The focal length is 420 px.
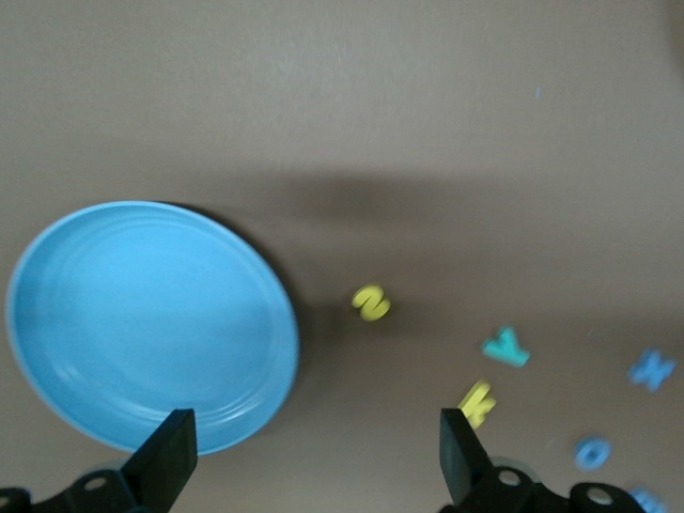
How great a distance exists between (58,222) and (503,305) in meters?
0.311

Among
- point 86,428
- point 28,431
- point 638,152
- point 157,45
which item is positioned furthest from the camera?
point 28,431

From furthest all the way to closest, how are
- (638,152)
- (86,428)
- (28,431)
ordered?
(28,431) > (86,428) > (638,152)

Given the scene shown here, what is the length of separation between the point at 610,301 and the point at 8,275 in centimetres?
44.3

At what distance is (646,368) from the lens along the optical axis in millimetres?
319

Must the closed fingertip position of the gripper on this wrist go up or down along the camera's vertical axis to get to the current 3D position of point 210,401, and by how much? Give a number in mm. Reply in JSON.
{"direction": "down", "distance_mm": 46}

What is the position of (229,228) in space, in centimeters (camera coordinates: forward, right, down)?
(28.9, -8.1, -2.3)

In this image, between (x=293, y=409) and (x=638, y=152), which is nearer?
(x=638, y=152)

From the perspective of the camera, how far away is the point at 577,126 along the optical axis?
27.0 cm

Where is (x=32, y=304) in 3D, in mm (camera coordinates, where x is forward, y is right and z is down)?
(282, -215, 29)

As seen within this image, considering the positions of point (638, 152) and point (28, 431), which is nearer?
point (638, 152)

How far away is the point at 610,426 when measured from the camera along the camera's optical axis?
0.339 meters

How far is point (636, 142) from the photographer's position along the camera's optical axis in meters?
0.273

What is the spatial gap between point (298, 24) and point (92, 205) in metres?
0.183

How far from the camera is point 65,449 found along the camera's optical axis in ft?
1.119

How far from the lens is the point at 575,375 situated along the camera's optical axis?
325mm

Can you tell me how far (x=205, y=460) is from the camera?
34.6 cm

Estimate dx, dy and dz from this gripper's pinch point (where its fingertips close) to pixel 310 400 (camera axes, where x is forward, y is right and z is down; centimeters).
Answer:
(16.5, -1.7, 4.9)

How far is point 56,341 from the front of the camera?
295mm

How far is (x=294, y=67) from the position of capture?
0.258 meters

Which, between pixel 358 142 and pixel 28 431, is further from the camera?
pixel 28 431

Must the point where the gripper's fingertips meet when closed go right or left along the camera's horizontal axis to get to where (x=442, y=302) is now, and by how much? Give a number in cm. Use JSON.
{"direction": "right", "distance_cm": 8.3}

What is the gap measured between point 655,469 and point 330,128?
0.390 m

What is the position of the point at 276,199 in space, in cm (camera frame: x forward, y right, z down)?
(28.3, -4.7, -4.2)

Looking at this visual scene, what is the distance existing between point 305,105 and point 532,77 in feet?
0.479

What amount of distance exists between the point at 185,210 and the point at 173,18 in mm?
116

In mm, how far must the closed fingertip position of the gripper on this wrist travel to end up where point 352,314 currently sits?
147
